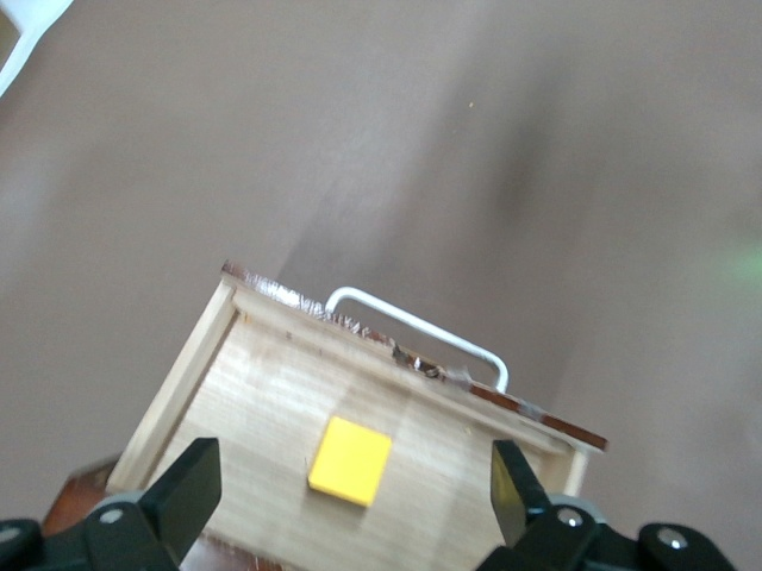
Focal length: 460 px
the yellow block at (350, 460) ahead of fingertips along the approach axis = 0.17 metres.
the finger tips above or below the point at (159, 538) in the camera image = Above.
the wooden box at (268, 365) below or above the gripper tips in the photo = Above.
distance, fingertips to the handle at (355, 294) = 0.38 metres.
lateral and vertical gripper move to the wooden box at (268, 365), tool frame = Left 0.09 metres, down 0.02 metres.
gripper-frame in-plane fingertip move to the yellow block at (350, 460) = Left 0.02 metres, down 0.08 metres.
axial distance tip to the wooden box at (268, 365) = 0.23 metres.
